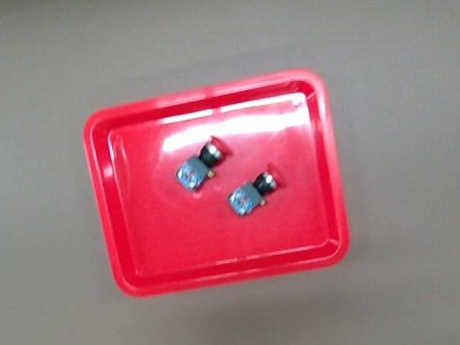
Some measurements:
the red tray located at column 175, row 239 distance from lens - 0.569 meters
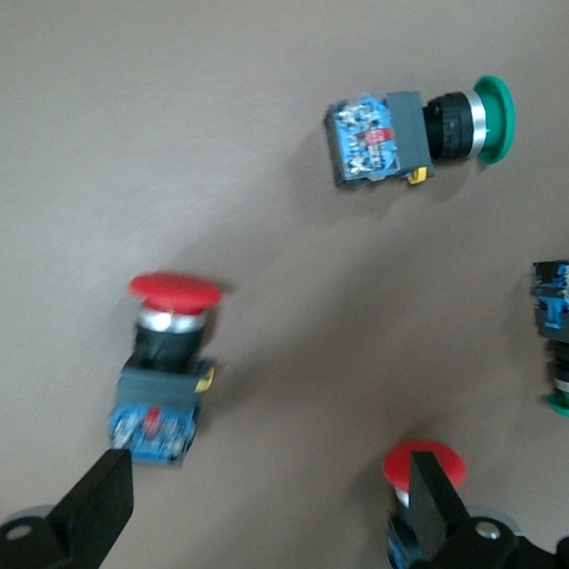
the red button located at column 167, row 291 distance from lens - 0.191 meters
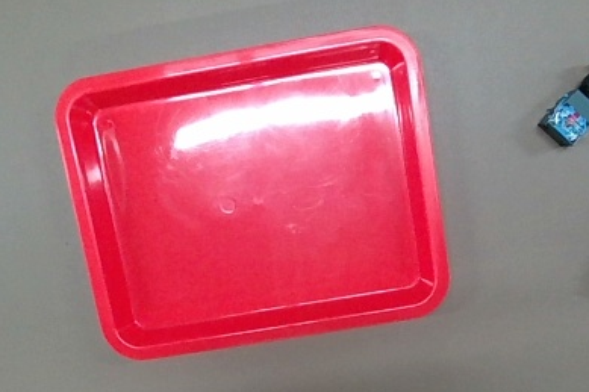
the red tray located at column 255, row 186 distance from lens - 0.561 meters
